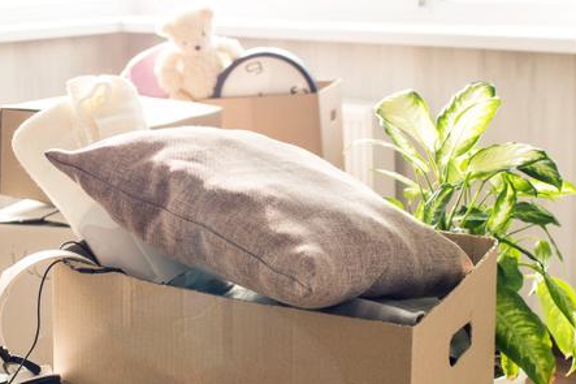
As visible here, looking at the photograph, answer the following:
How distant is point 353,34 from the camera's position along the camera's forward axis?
3225 mm

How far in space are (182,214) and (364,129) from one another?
6.81 ft

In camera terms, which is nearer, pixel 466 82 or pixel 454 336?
pixel 454 336

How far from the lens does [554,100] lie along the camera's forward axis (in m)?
2.87

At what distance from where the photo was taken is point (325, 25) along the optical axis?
3335 mm

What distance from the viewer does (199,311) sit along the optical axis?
107 cm

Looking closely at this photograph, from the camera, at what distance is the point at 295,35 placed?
133 inches

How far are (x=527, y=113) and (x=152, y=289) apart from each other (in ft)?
6.51

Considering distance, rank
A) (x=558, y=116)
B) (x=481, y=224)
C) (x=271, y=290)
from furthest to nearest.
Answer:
(x=558, y=116)
(x=481, y=224)
(x=271, y=290)

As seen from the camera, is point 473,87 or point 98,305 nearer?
point 98,305

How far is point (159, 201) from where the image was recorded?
3.58ft

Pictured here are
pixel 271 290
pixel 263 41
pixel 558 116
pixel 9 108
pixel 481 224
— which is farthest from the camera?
pixel 263 41

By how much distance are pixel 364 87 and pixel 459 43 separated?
386 millimetres

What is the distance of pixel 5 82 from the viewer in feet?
12.1

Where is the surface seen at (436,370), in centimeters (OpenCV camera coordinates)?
(13, 16, 105)

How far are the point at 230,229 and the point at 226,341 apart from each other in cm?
10

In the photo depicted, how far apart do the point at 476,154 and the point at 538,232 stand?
1496 mm

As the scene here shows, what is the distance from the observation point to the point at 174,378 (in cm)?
109

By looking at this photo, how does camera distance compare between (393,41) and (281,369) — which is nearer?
(281,369)

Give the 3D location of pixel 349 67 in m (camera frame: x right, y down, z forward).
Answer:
(0.17, -0.35, 3.32)

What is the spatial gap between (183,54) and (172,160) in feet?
5.49

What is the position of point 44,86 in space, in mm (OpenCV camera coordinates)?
(-783, -340, 3801)

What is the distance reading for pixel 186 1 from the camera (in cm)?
391
